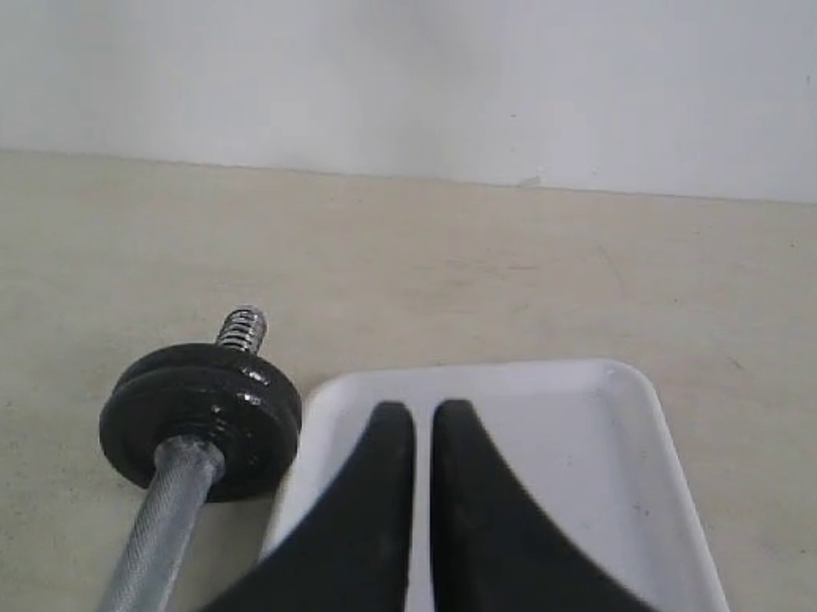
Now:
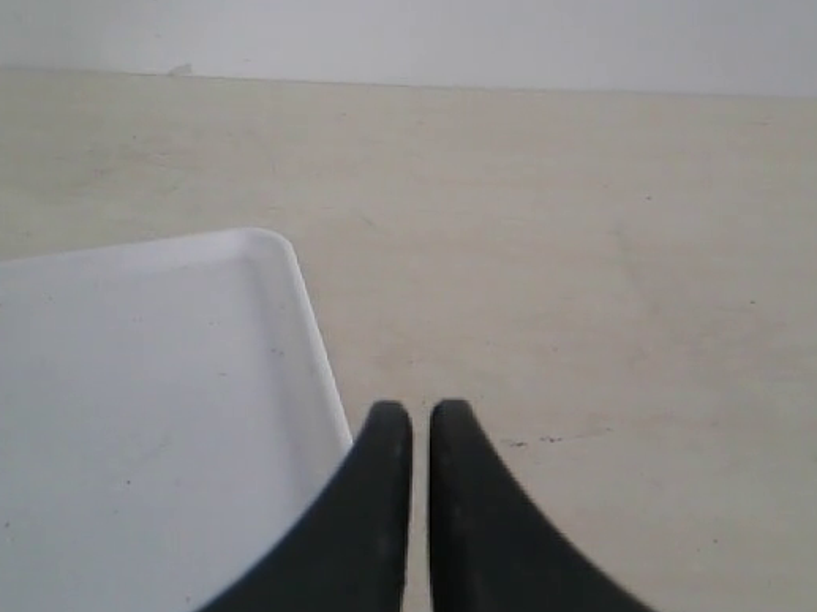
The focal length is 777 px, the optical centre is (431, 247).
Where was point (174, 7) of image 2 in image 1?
[531, 124]
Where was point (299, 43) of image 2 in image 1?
[651, 158]
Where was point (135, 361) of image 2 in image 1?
hidden
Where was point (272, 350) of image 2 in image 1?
[637, 506]
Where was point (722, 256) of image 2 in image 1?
out of view
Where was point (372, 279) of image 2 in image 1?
[745, 435]
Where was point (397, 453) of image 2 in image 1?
on the gripper
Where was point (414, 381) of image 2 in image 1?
[808, 577]
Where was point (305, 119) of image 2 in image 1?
[656, 237]
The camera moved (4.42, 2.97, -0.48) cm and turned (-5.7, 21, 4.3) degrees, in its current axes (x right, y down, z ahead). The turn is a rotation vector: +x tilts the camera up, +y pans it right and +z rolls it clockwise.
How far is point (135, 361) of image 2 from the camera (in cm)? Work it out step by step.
Match in image 1: hidden, so can't triangulate
Depth: about 38.5 cm
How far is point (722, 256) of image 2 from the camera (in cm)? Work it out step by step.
Match in image 1: out of view, so can't triangulate
Depth: about 48.2 cm
